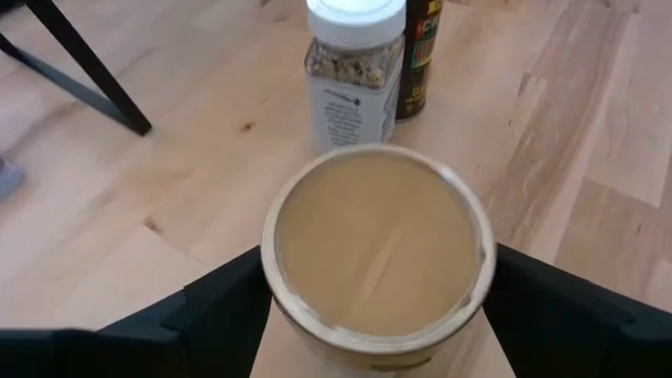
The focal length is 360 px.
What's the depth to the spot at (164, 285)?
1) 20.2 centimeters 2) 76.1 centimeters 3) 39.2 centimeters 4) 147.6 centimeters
1
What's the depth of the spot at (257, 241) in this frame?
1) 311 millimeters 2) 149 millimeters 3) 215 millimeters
3
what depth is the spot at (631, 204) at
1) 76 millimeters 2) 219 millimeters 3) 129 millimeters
2
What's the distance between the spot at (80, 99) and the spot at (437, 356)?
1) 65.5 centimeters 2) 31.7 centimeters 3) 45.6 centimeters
2
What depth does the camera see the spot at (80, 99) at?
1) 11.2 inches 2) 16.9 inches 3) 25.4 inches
1
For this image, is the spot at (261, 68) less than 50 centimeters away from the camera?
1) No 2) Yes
2
